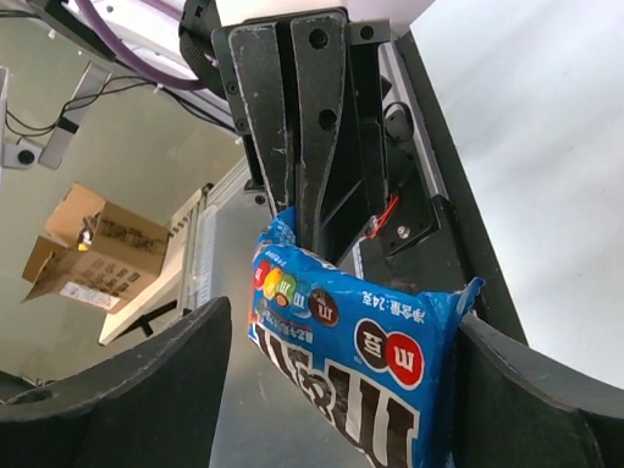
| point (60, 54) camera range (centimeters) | 75.0 |
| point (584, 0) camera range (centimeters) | 46.1 |
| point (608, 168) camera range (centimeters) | 37.4 |
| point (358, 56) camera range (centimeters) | 22.7 |
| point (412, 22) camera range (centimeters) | 69.2 |
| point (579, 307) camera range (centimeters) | 34.9 |
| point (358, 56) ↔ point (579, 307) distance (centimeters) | 25.8 |
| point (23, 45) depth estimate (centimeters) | 73.9 |
